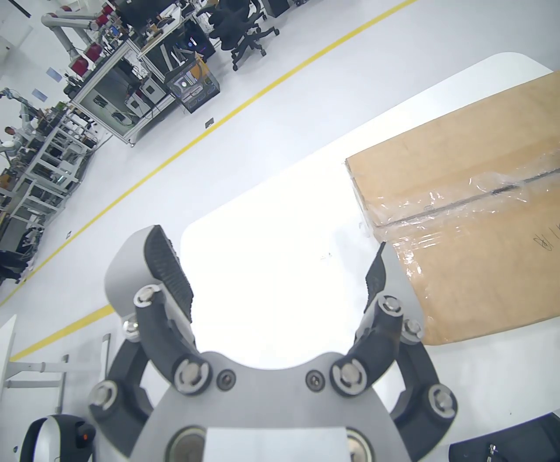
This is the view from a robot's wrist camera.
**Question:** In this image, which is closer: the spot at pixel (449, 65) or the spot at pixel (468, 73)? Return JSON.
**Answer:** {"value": "spot at pixel (468, 73)"}

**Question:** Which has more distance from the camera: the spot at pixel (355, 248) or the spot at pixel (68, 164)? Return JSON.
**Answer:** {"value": "spot at pixel (68, 164)"}

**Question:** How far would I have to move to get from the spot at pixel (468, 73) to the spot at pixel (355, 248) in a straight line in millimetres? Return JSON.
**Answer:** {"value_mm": 484}

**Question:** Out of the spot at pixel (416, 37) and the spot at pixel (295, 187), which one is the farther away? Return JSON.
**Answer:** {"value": "spot at pixel (416, 37)"}

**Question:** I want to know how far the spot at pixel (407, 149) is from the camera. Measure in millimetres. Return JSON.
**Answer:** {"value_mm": 257}

